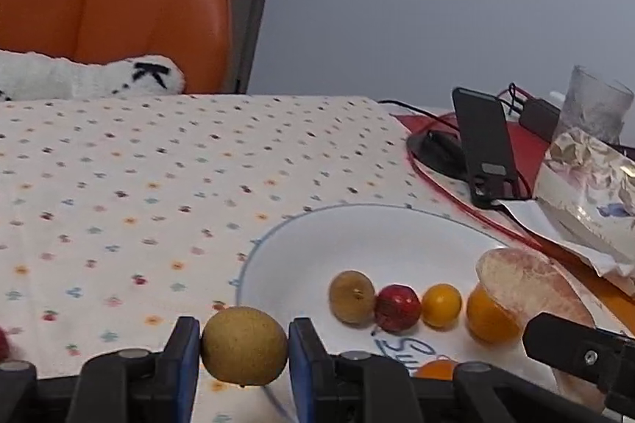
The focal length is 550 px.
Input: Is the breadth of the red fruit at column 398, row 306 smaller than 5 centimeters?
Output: Yes
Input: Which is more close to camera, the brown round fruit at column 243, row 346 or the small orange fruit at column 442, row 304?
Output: The brown round fruit
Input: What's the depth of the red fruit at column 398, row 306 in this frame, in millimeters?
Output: About 272 millimeters
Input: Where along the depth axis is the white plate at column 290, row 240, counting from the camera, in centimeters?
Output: About 28.9 centimeters
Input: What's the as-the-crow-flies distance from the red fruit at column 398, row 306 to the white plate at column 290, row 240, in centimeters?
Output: About 6.7 centimeters
